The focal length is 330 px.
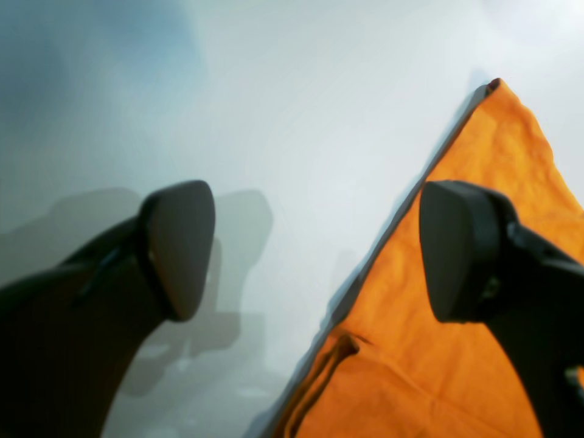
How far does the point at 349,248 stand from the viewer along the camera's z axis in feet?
0.704

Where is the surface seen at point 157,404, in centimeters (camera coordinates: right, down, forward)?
(-7.7, 10.7, 19.6)

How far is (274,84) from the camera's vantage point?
200mm

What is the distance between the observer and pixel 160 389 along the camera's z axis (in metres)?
0.197

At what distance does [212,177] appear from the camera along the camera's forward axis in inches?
7.73

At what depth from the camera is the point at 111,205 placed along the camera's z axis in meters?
0.188

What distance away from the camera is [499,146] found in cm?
22.7

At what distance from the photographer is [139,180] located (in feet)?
0.622

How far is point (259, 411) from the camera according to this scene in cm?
20.8

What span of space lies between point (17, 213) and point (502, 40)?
324 mm

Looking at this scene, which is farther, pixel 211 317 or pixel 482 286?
pixel 211 317

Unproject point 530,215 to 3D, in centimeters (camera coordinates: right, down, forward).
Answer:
(18.1, -0.3, 23.4)

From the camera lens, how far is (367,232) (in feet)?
0.709

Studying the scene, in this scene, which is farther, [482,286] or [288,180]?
[288,180]

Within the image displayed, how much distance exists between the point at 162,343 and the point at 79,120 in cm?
12.9

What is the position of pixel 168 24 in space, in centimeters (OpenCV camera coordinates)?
(-6.6, -10.6, 18.7)

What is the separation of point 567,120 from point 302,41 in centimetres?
22.1

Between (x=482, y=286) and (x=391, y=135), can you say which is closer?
(x=482, y=286)

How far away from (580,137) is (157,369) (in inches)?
13.87

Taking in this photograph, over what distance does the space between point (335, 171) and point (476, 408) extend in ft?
0.659

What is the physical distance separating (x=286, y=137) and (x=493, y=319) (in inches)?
6.16
